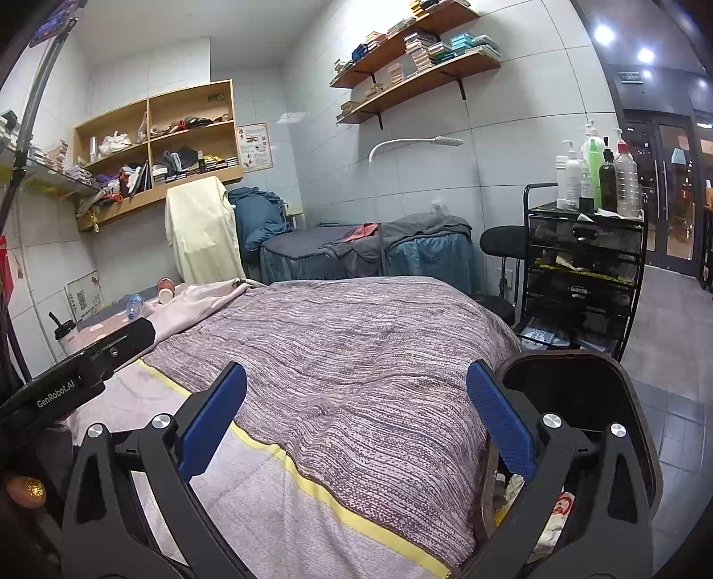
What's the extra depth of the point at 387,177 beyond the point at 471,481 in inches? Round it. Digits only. 61
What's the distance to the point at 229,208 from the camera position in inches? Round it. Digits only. 64
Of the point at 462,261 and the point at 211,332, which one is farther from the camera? point at 462,261
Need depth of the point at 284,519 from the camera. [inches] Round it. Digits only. 5
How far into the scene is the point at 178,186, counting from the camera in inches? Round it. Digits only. 58
